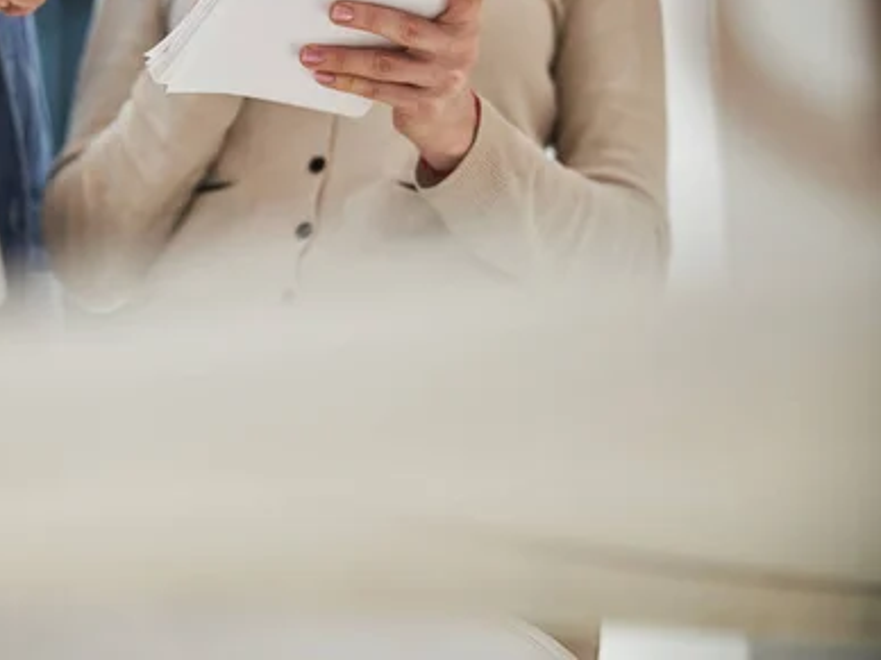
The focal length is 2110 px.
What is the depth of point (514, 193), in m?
1.33
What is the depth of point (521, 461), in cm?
72.7
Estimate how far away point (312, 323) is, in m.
0.75
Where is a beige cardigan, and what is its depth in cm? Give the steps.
Position in the image: (364, 171)
Endpoints: (51, 180), (664, 89)
Apparent size = √((664 - 51)² + (180 - 89)²) = 620 px
Physical size ≈ 42.9 cm
Depth = focal length × physical size / apparent size = 2110 × 42.9 / 620 = 146.0 cm
